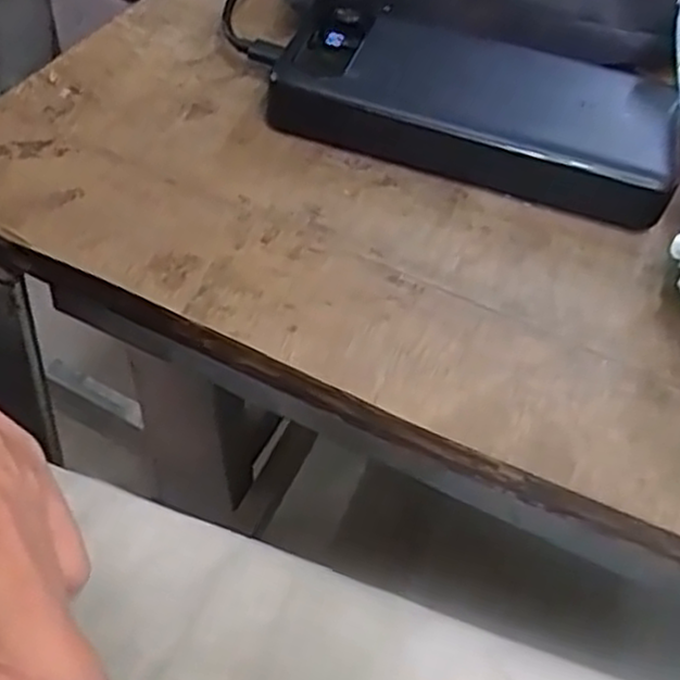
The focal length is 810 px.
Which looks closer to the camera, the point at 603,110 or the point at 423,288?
the point at 423,288

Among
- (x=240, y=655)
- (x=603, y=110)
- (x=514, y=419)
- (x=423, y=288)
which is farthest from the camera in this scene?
(x=603, y=110)

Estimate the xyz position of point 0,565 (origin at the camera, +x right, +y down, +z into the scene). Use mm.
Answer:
(-69, 46, 167)

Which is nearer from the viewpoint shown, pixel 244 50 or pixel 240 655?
pixel 240 655

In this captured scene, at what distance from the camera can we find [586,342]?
26.7 cm

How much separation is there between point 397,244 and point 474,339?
0.148 ft

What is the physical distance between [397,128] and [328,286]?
0.073m

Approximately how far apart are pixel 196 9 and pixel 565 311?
220 millimetres

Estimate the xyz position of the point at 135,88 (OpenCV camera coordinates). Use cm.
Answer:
(-8.3, -10.2, 32.1)

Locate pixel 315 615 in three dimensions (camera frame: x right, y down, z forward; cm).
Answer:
(-0.7, 7.7, 23.2)

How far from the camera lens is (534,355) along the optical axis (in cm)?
26.1

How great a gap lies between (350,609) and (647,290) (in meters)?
0.150

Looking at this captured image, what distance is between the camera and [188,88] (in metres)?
0.328

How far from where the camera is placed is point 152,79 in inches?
12.83

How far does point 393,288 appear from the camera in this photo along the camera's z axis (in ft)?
0.888

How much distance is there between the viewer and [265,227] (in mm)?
280

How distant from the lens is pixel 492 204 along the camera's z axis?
30.5cm

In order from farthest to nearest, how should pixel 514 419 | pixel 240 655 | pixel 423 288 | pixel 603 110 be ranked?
pixel 603 110 > pixel 423 288 > pixel 514 419 > pixel 240 655

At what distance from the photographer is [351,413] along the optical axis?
0.247m

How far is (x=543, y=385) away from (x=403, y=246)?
0.221ft

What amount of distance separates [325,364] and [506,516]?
0.093 metres

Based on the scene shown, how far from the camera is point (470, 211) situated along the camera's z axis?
30.1 cm
